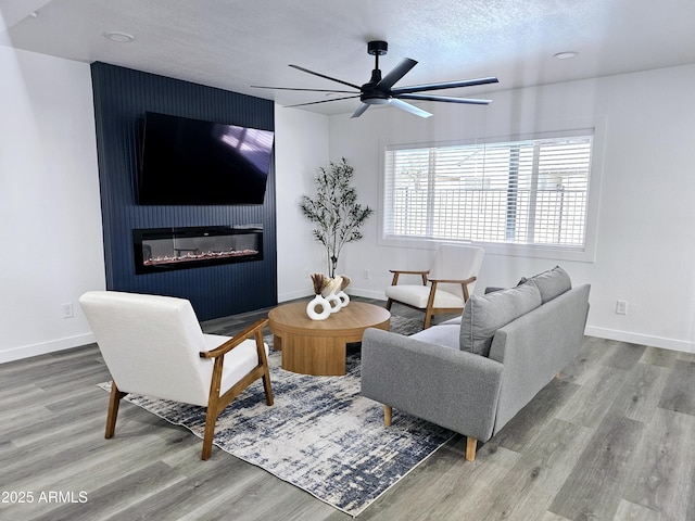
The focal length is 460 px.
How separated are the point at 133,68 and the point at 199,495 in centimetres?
381

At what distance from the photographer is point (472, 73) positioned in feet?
14.3

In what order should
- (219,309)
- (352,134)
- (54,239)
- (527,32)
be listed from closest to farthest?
(527,32) < (54,239) < (219,309) < (352,134)

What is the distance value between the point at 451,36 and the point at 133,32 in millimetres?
2321

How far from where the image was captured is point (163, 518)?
1959 millimetres

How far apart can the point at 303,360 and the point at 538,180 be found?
3.22 m

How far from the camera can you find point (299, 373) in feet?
11.7

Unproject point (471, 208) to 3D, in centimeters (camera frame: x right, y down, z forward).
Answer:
(149, -62, 546)

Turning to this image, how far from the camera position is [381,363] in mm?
2631

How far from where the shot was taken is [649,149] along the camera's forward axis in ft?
13.8

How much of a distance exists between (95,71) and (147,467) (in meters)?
3.49

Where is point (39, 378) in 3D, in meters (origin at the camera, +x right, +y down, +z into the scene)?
(-2.37, 0.91, 3.51)

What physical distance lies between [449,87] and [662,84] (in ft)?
7.75

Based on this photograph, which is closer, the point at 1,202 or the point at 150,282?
the point at 1,202

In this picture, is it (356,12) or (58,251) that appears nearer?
(356,12)

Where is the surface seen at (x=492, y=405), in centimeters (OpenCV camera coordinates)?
(71, 71, 225)

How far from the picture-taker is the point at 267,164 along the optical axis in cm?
549

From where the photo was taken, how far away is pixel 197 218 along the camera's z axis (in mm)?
4980

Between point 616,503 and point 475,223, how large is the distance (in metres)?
3.73

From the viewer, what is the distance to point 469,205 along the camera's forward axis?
5.48 metres

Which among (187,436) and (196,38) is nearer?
(187,436)

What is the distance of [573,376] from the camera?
11.8 ft

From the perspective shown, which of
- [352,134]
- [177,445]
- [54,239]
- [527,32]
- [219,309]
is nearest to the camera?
[177,445]
